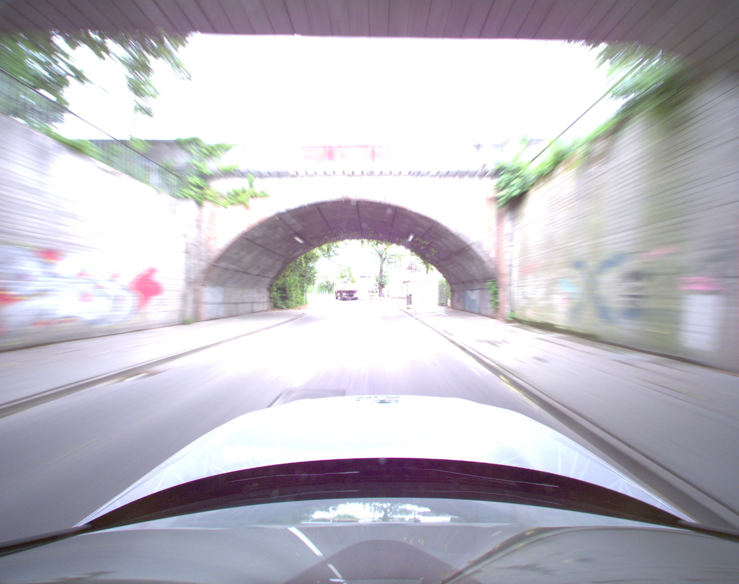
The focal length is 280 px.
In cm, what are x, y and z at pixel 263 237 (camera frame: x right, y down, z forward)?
(-580, -274, 1443)

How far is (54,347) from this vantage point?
7060 mm

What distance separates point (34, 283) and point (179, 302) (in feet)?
16.6

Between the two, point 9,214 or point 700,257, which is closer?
point 700,257

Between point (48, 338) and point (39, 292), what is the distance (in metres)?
1.17

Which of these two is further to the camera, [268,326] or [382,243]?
[382,243]

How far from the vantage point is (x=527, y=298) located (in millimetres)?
10735

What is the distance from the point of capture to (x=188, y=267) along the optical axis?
1227cm

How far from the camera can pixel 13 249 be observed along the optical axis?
655cm

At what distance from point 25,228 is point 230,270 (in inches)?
306

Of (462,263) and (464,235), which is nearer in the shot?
(464,235)

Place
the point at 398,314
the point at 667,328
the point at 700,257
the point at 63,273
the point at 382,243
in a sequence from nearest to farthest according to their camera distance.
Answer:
the point at 700,257
the point at 667,328
the point at 63,273
the point at 398,314
the point at 382,243

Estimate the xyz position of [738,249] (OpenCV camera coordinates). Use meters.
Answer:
(5.84, -0.65, 4.44)

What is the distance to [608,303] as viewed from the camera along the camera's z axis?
22.6 ft

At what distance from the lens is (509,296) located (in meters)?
11.9

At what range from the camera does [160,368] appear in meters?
5.96

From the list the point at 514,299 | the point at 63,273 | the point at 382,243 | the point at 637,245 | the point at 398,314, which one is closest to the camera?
the point at 637,245

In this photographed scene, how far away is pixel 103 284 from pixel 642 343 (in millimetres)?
14558

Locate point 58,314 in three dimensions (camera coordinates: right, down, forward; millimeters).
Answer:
(-8480, 654, 7420)

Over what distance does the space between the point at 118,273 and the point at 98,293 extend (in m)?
0.97

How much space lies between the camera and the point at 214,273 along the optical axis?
13.5 metres

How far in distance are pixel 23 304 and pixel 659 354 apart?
1431cm

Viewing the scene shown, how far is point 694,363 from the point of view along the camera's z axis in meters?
4.90
